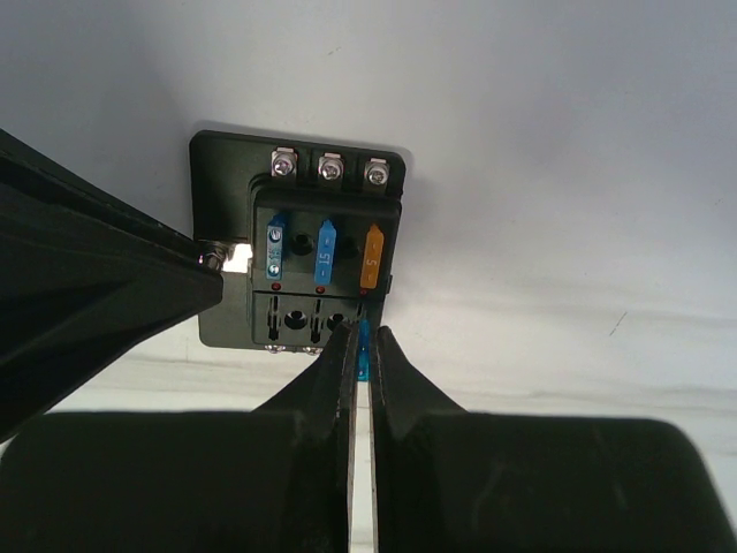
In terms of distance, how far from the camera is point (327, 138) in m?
0.152

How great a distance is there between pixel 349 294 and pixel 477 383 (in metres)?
0.093

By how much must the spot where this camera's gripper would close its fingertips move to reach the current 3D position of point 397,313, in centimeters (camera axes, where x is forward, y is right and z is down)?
(4.2, 1.7, -0.4)

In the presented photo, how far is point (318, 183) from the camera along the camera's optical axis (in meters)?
0.153

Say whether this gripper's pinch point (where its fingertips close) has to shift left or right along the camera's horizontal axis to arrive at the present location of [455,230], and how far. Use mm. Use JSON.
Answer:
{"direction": "right", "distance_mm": 38}

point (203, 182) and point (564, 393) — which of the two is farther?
point (564, 393)

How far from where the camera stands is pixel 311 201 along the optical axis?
14.4cm

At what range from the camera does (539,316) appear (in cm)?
19.8

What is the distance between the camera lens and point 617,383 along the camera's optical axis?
0.223 m

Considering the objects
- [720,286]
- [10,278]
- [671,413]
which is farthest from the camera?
[671,413]

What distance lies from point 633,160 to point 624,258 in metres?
0.042

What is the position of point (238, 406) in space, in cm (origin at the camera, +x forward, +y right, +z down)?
(20.9, -6.1, 5.8)

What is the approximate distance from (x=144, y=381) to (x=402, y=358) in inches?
5.51

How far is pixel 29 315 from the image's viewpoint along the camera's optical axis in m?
0.106

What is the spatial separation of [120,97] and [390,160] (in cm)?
8.8

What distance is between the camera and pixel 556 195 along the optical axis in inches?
6.67

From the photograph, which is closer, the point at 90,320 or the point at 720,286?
the point at 90,320

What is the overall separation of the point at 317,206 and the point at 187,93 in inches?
2.13

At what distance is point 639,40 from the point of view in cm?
14.4

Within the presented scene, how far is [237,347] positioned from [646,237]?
0.173 m

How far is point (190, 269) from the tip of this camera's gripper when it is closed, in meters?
0.055

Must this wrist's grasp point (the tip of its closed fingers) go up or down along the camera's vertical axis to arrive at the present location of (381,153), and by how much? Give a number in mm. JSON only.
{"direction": "up", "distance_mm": 61}

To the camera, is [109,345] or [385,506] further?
[109,345]

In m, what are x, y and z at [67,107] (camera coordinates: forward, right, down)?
(0.140, -0.096, -0.054)

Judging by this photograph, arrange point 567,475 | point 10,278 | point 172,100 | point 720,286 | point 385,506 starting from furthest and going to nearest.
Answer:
point 720,286 > point 172,100 > point 10,278 > point 385,506 > point 567,475

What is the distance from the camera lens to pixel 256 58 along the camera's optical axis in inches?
5.43

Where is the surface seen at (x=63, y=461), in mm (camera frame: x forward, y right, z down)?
(31, -21, 13)
